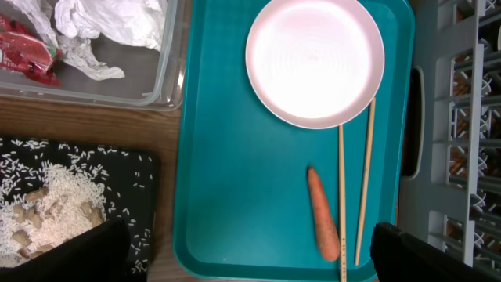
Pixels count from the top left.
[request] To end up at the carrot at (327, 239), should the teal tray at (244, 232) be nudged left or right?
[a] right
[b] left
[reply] a
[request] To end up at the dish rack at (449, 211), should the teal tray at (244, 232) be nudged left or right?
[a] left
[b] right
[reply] b
